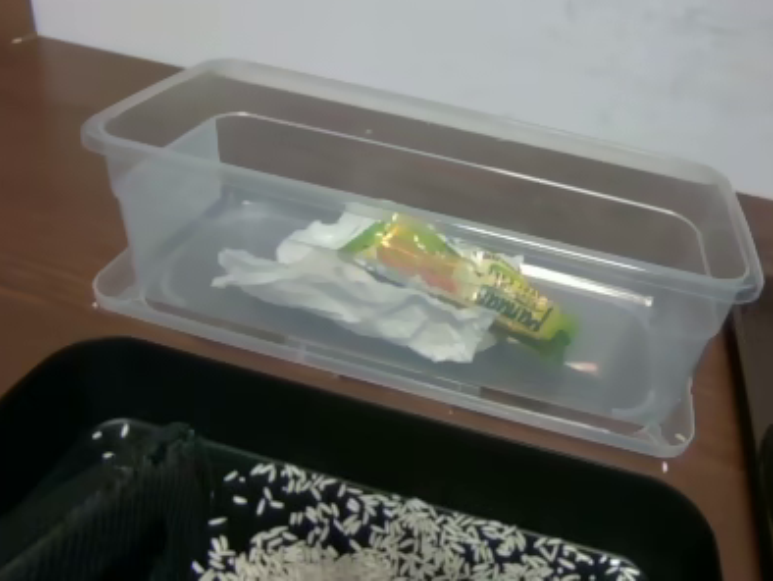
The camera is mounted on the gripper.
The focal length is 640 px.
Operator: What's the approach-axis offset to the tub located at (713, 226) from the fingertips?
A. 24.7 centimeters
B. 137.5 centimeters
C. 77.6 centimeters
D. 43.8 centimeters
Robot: A. 24.7 centimeters
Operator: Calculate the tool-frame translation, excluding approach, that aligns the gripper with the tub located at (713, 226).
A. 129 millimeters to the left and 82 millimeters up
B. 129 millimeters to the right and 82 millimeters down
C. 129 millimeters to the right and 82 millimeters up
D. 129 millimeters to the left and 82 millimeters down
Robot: B. 129 millimeters to the right and 82 millimeters down
